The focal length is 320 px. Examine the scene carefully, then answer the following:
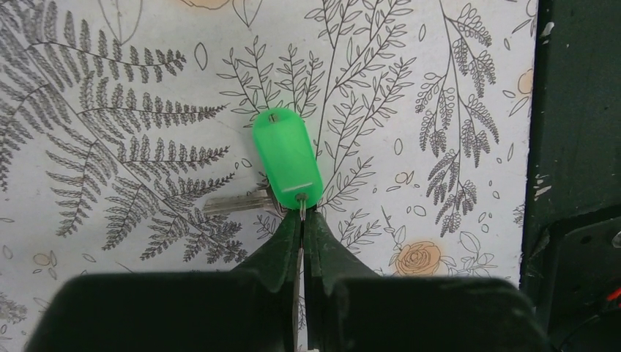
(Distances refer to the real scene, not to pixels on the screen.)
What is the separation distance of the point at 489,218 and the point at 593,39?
0.294 ft

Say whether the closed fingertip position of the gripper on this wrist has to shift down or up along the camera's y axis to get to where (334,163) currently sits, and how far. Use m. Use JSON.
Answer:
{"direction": "up", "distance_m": 0.026}

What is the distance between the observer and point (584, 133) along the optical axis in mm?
147

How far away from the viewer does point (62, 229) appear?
146 mm

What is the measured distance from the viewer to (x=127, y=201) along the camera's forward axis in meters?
0.142

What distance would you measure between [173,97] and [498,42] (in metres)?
0.131

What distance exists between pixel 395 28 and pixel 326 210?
84 millimetres

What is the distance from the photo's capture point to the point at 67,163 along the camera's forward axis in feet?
0.430

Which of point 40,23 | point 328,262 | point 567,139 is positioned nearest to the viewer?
point 328,262

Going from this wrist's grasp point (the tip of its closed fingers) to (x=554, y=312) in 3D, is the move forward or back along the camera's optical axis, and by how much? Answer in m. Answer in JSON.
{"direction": "forward", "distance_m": 0.055}

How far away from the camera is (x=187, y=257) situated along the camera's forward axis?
16.1 cm

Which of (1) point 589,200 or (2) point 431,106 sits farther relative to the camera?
(1) point 589,200

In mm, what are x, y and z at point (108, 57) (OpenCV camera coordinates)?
(-74, -44, 114)

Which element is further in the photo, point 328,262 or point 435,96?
point 435,96

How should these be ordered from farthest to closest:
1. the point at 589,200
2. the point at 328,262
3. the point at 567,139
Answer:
the point at 589,200, the point at 567,139, the point at 328,262

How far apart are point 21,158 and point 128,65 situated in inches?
2.45

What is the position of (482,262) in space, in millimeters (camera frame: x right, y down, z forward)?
(101, 49, 184)

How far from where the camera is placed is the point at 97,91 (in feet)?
0.390

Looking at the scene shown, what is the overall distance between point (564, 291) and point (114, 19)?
27.5cm

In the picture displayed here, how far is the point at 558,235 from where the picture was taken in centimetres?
17.5

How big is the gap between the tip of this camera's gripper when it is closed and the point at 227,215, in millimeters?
38

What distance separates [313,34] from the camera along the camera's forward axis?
0.117 m

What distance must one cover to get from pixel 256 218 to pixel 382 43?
95 mm

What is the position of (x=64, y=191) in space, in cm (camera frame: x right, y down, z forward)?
(-10.9, 0.5, 13.7)

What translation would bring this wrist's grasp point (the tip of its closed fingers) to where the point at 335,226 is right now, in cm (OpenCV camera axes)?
(1.4, 0.6, 1.1)

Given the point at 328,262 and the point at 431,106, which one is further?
the point at 431,106

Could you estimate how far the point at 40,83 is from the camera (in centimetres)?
11.5
